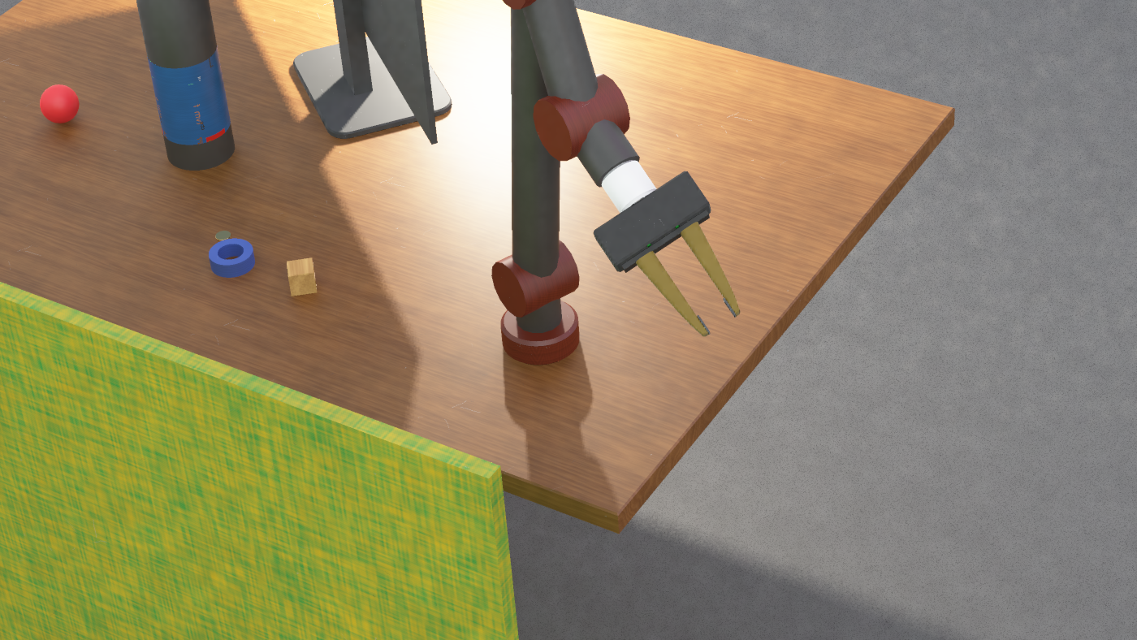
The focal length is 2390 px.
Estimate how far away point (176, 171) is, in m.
3.069
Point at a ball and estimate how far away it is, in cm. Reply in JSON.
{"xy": [59, 104], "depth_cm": 314.0}
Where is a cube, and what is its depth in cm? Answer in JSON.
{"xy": [301, 277], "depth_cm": 283.2}
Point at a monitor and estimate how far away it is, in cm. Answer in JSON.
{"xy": [362, 78], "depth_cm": 315.5}
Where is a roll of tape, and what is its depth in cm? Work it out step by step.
Pixel: (235, 264)
Edges: (210, 262), (253, 253)
Size in pixels = sqrt((253 - 210)^2 + (262 - 253)^2) = 44 px
Physical size ≈ 5.3 cm
Depth = focal length * physical size / size in pixels = 2390 * 5.3 / 44 = 287.9 cm
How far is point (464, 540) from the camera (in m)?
2.287
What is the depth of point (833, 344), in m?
3.914
